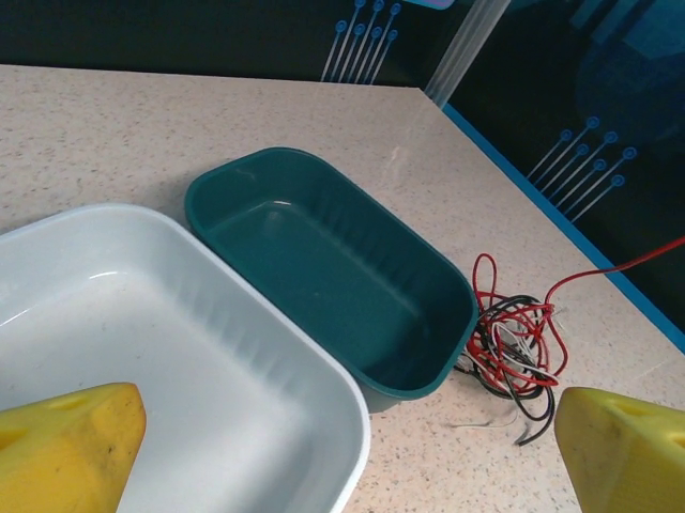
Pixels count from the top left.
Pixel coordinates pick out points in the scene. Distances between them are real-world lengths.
straight-line distance the spot at 155,423 to the spot at 212,246: 12.1 cm
sensor-to-spot at 338,96 distance: 65.7 cm
the spot at 232,104 depth estimate: 53.0 cm
camera depth of the spot at 155,423: 26.4 cm
sensor-to-spot at 371,216 distance: 40.4 cm
